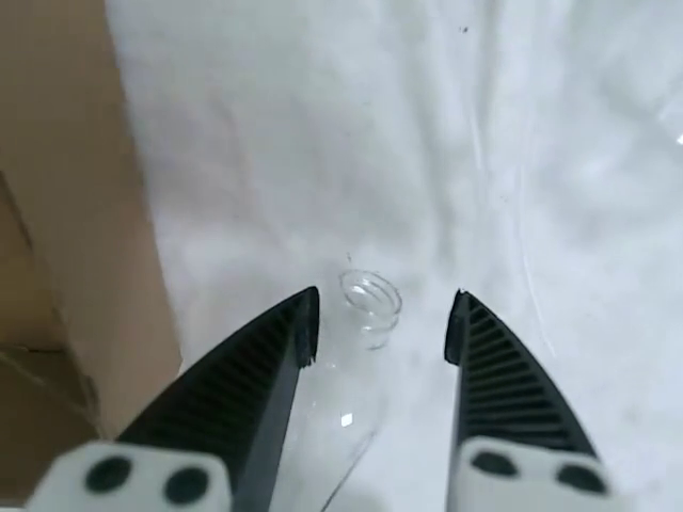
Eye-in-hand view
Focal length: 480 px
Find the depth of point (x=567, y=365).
0.161 metres
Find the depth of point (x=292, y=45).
0.109 metres
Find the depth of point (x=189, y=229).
0.138 metres
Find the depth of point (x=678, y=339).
0.154 metres
